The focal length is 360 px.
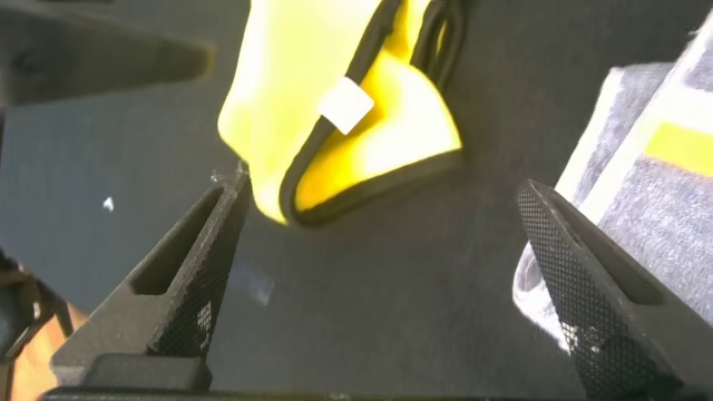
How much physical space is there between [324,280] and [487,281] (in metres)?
0.118

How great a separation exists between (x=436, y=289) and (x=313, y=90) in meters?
0.149

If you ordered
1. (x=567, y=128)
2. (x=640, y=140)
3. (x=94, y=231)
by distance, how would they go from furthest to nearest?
(x=94, y=231), (x=567, y=128), (x=640, y=140)

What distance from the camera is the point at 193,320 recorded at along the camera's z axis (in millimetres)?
82

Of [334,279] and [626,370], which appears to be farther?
[334,279]

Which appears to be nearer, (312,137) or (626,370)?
(626,370)

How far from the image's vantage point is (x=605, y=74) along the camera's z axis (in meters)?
0.192

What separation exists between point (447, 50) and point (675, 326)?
0.644 ft

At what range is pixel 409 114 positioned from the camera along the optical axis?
0.701ft

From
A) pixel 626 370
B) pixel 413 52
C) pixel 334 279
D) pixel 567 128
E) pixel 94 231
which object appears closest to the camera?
pixel 626 370

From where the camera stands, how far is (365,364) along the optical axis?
26.4 centimetres

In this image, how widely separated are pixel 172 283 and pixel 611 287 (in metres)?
0.098

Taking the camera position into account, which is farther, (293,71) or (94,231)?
(94,231)

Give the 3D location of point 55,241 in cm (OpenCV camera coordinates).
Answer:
(-37.0, 4.5, 44.3)

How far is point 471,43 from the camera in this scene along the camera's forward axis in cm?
22.2

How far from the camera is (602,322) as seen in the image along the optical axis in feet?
0.266

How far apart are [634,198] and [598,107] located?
0.050 m

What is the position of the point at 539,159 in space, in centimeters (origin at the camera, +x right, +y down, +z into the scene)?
(10.7, -2.6, 20.8)

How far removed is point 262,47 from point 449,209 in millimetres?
158

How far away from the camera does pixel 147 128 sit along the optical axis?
35.8 centimetres

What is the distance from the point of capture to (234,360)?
0.321 metres

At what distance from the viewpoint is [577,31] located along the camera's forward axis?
19.8cm

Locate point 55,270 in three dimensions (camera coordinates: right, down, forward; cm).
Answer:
(-37.1, 8.2, 44.5)
